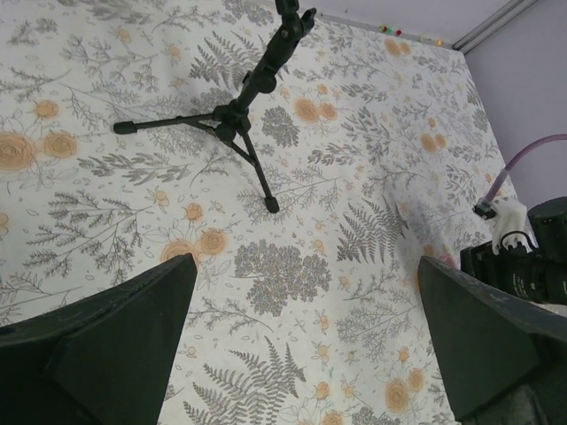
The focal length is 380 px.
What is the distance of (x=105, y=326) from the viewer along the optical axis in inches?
3.44

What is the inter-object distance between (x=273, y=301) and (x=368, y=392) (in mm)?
171

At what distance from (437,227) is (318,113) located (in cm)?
27.4

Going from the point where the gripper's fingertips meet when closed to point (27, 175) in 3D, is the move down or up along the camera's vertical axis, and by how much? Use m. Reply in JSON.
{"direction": "up", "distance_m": 0.054}

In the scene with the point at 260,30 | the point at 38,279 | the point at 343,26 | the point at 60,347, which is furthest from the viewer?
the point at 343,26

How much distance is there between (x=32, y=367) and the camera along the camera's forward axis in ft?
0.215

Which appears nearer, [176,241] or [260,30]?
[176,241]

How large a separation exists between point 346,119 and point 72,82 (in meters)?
0.369

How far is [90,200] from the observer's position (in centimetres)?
38.4

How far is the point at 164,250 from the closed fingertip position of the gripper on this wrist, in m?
0.285

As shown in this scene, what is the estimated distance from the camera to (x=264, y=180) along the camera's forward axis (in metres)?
0.455

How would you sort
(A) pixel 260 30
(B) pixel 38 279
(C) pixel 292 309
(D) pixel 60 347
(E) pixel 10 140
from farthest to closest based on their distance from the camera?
(A) pixel 260 30, (C) pixel 292 309, (E) pixel 10 140, (B) pixel 38 279, (D) pixel 60 347

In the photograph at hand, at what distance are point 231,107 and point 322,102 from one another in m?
0.216

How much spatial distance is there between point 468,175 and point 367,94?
10.35 inches

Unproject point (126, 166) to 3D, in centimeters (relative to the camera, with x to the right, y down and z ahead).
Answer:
(-16.4, -4.8, 41.0)

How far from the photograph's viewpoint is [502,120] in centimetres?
83.1

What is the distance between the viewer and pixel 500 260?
1.455ft

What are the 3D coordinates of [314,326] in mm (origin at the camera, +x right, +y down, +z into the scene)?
(39, 137, 457)

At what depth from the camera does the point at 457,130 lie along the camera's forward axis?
0.745 meters

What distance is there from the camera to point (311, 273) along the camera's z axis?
47.7 cm

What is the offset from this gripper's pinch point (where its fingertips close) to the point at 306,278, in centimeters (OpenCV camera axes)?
(2.0, 6.2, 32.3)

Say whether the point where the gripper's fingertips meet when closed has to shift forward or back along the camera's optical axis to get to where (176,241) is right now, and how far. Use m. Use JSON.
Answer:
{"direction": "forward", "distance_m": 0.262}

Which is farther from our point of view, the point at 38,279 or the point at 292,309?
the point at 292,309

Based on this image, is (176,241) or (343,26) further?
(343,26)

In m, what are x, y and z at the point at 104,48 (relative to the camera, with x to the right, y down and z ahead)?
(-0.199, -0.184, 0.440)

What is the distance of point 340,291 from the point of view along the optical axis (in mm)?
490

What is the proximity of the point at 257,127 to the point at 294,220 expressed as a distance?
13.3 cm
